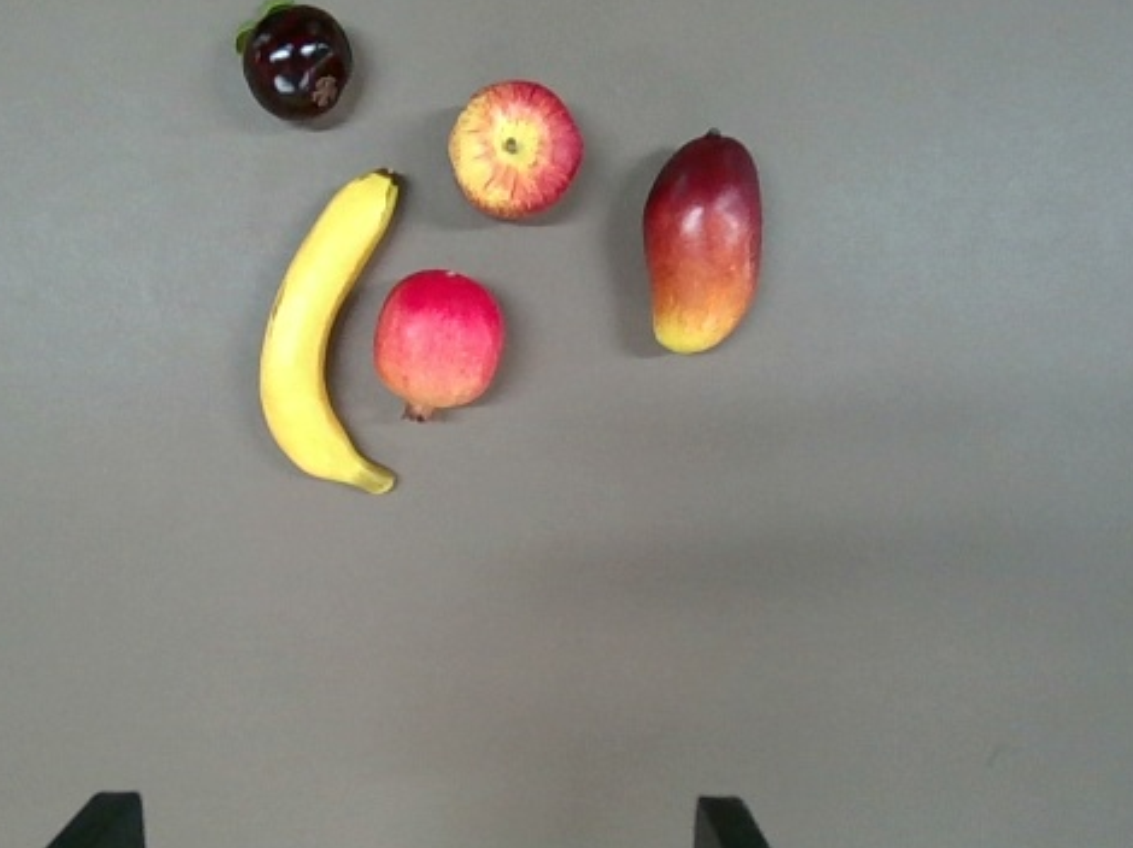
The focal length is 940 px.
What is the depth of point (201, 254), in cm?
56.8
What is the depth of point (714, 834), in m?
0.139
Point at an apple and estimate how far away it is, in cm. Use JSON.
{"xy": [514, 143], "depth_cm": 50.0}
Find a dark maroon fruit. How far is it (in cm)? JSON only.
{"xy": [295, 49], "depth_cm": 50.2}
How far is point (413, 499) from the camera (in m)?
0.598
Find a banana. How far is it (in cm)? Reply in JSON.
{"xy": [350, 227], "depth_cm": 53.4}
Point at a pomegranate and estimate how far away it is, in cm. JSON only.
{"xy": [439, 319], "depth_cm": 51.3}
